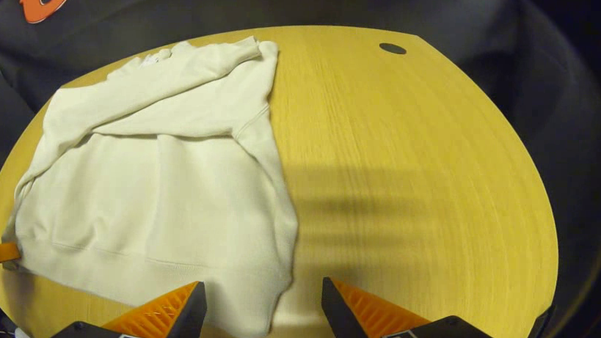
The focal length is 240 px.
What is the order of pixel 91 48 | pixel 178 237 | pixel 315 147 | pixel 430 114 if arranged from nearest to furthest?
pixel 178 237
pixel 315 147
pixel 430 114
pixel 91 48

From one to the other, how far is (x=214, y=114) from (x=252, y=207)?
12.7 centimetres

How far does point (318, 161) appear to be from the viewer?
21.1 centimetres

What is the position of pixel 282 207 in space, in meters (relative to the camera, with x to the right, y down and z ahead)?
(-0.013, 0.033, 0.174)

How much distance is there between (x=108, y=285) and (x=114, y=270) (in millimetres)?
17

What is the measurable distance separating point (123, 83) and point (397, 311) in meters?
0.461

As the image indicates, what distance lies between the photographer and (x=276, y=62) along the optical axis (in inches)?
12.25

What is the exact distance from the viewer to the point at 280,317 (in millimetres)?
128

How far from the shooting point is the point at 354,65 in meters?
0.330

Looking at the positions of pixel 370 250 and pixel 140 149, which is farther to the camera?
pixel 140 149

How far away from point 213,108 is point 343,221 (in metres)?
0.186

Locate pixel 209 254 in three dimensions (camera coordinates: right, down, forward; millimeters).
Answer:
(-64, 69, 149)

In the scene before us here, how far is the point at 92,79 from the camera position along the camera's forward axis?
0.383 metres

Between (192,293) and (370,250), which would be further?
(370,250)

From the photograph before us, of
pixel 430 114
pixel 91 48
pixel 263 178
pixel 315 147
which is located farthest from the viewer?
pixel 91 48

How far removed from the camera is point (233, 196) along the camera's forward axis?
6.91 inches

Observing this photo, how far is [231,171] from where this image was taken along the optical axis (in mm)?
190

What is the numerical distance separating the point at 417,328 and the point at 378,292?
7.7 cm

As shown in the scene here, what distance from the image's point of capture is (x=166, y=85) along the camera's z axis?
26.5 centimetres

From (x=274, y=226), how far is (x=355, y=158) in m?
0.103

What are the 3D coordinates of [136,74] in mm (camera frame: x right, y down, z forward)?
(-265, -192, 298)

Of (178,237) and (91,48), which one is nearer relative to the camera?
(178,237)

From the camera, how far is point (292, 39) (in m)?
0.409
